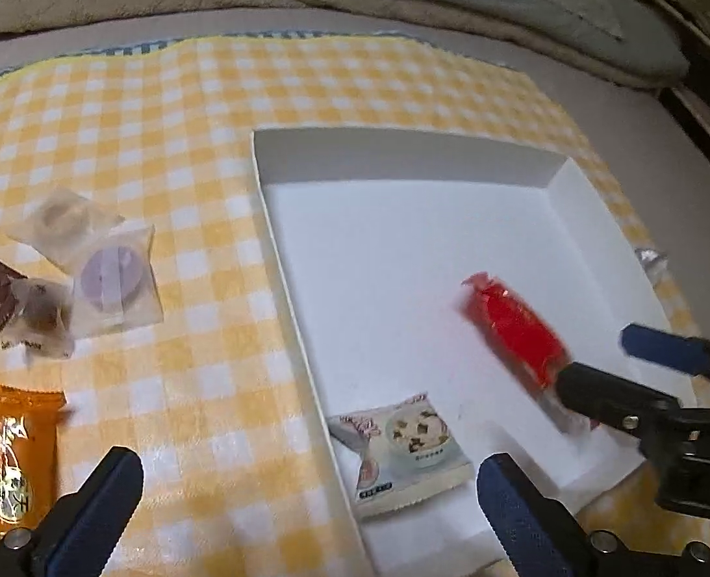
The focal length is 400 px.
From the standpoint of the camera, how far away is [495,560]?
0.185 metres

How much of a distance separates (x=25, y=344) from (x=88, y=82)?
0.269 meters

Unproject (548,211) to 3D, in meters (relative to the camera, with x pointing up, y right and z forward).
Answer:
(0.077, 0.188, 0.367)

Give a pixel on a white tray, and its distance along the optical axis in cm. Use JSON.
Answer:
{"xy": [411, 158], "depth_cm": 29.3}

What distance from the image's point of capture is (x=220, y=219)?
0.252 metres

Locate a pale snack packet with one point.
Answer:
(406, 449)

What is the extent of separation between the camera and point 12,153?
233 millimetres

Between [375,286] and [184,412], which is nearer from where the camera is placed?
[184,412]

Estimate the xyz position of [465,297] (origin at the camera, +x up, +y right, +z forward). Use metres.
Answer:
(-0.005, 0.075, 0.274)

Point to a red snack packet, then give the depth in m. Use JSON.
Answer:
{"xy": [515, 332], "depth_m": 0.238}

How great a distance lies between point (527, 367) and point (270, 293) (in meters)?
0.160

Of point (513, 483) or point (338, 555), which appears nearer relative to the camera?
point (513, 483)

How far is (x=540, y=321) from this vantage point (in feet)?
0.780

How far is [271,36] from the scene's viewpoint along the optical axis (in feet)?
1.313

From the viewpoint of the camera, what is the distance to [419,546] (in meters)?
0.183

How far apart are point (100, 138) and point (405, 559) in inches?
13.82

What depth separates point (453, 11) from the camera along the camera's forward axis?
616 mm

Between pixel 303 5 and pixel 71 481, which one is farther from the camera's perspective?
pixel 303 5

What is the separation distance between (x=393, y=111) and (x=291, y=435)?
0.308 m

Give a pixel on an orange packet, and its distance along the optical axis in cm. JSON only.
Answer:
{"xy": [12, 457], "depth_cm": 13.1}

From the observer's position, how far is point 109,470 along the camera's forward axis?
81 millimetres
